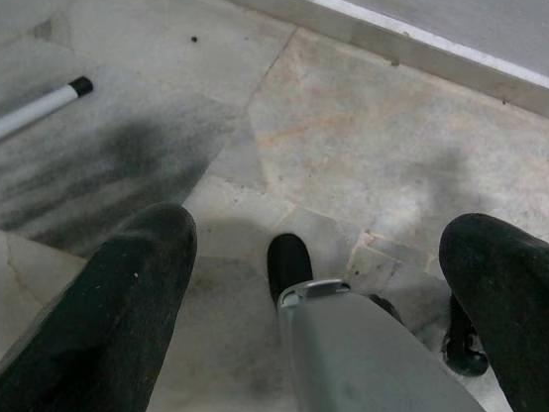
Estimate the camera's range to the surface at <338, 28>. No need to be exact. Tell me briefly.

It's roughly 63 cm from the lens.

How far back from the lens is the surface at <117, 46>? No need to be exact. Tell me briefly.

Approximately 68 cm.

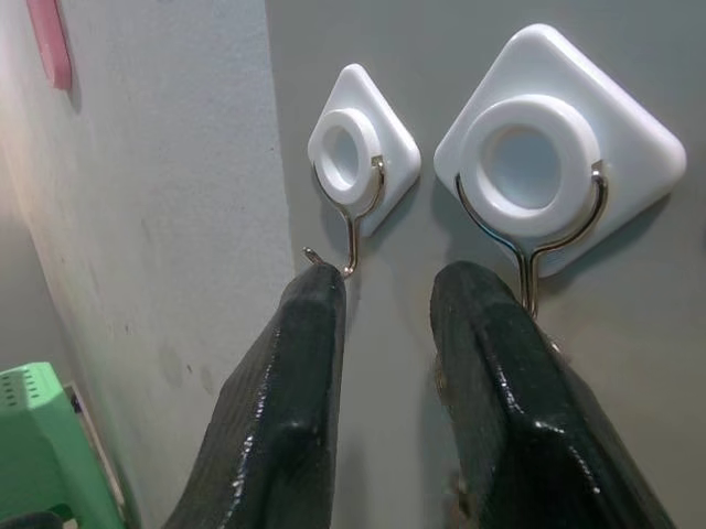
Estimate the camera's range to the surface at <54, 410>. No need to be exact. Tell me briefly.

It's roughly 82 cm from the lens.

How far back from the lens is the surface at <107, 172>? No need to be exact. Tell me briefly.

Approximately 40 cm.

